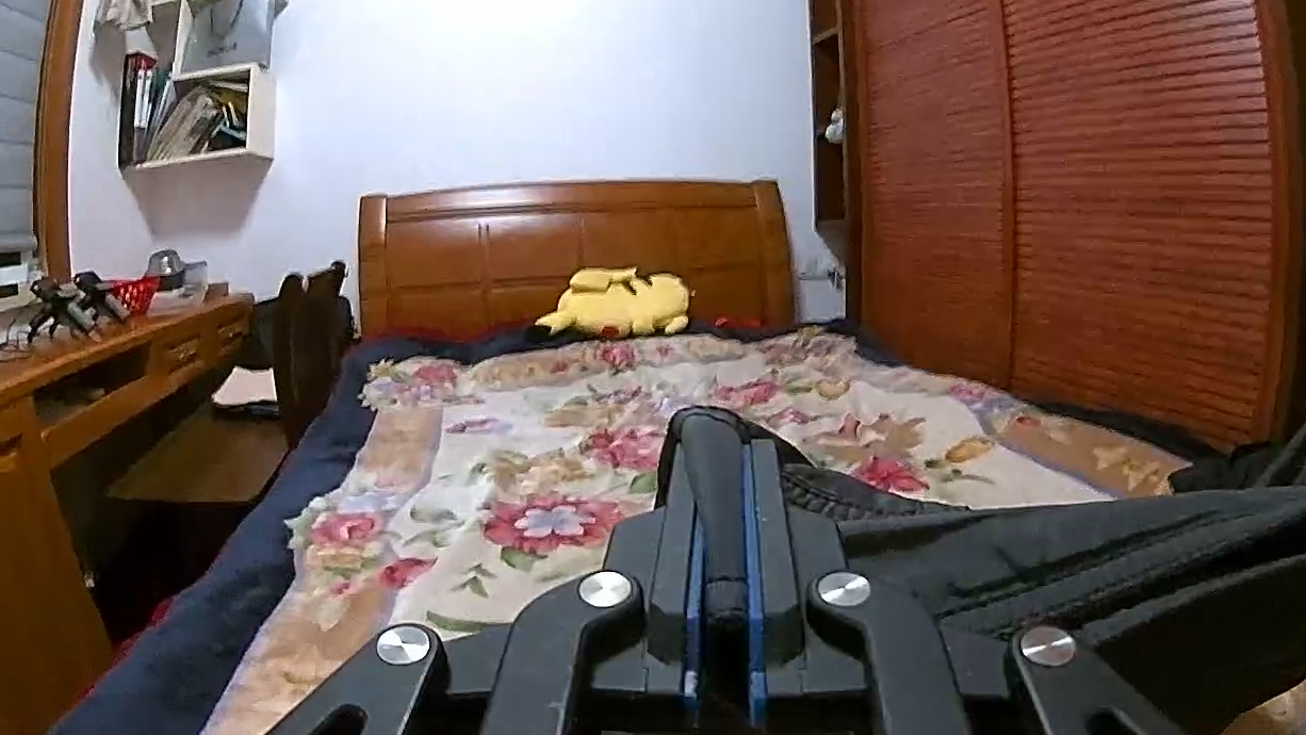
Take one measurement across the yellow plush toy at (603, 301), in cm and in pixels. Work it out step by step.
True span ≈ 37.4 cm
Edge pixels: (558, 301), (688, 301)
Span in pixels = 688 - 558 = 130 px
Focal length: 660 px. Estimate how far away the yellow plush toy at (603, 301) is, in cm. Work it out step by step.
Distance from the camera = focal length * true span / span in pixels = 660 * 37.4 / 130 = 189.9 cm
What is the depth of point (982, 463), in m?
0.965
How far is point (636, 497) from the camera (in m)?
0.940
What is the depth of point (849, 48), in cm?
191.5
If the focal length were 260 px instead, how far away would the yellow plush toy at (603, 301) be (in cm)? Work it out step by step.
Distance from the camera = focal length * true span / span in pixels = 260 * 37.4 / 130 = 74.8 cm
